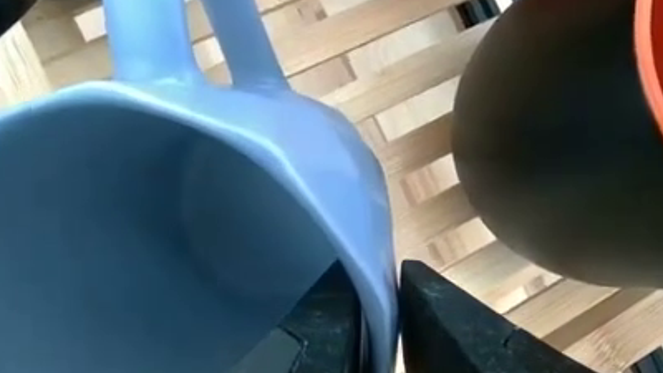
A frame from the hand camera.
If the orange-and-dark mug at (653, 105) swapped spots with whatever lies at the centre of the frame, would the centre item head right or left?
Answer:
right
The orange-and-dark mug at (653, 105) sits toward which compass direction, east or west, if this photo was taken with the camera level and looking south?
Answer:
west
